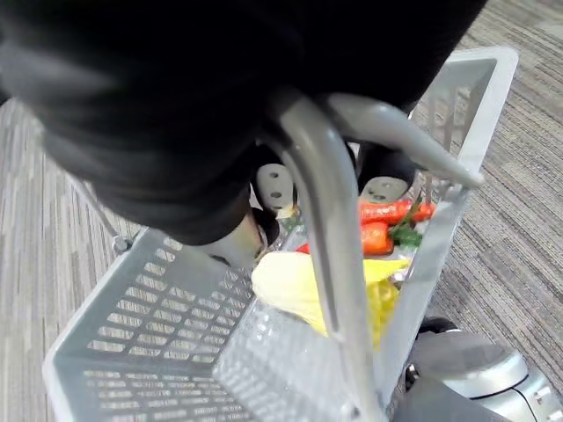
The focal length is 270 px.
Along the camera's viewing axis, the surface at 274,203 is 9.8 centimetres out.
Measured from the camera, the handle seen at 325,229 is 6.1 centimetres away.
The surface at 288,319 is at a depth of 37.4 centimetres.
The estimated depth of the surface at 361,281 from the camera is 7.2 centimetres.
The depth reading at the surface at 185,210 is 6.8 centimetres.
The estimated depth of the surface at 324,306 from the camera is 8.0 centimetres.
